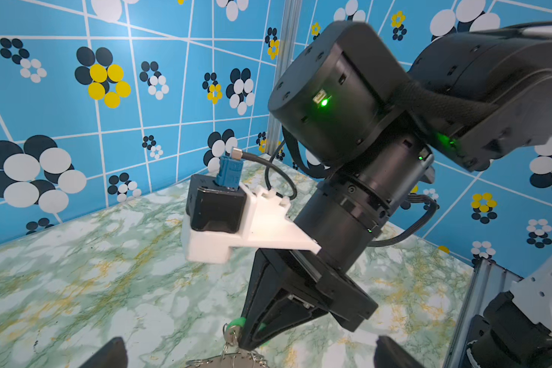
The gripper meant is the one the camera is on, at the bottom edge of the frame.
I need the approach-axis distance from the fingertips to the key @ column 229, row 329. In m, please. Roughly 0.086 m.
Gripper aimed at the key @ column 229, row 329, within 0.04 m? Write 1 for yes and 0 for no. 0
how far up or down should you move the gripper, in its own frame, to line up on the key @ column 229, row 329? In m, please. Down by 0.097 m.
